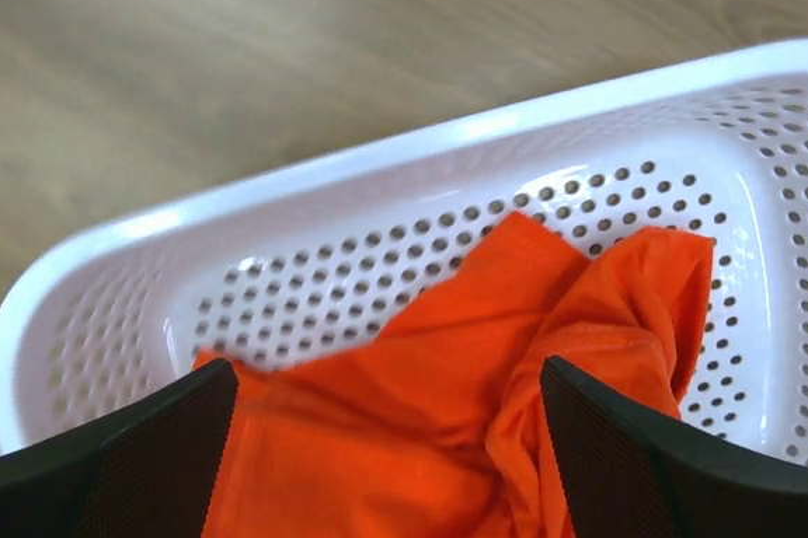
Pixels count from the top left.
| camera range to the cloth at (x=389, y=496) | 23.5 centimetres |
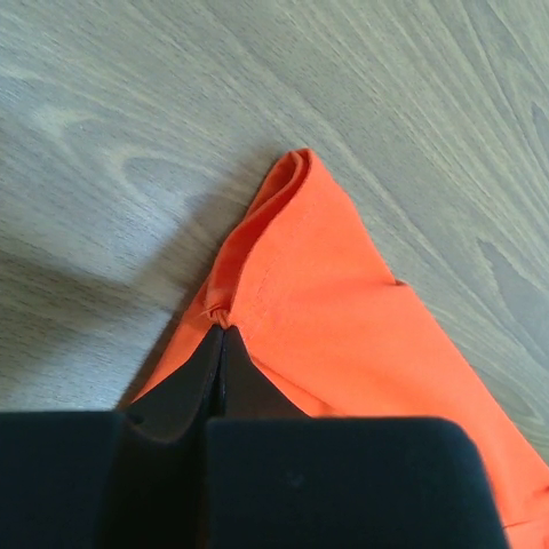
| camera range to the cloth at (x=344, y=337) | 21.6 centimetres |
